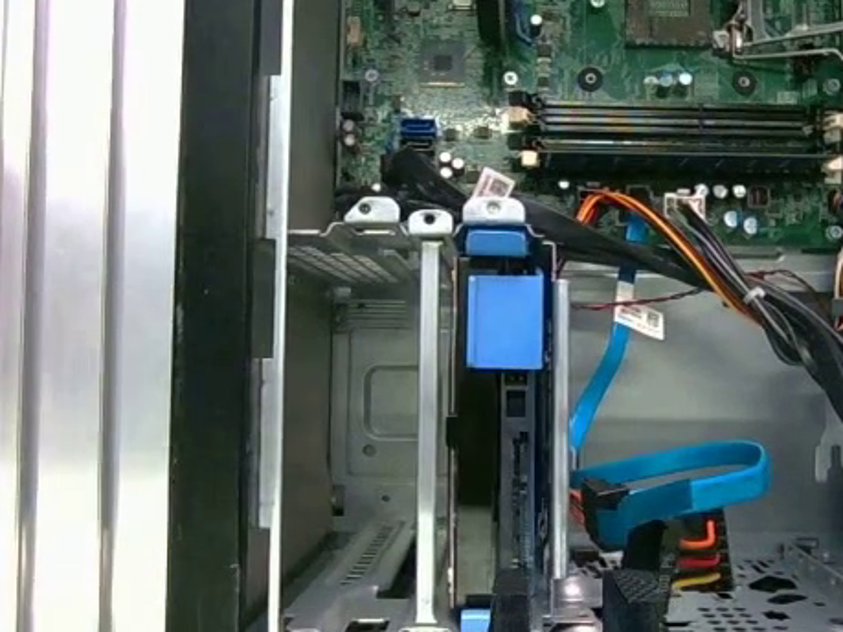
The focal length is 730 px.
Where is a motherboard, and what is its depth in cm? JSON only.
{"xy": [540, 30], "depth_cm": 34.6}
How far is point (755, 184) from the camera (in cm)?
35.0
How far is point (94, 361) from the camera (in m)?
0.357
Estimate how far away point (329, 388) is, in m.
0.346
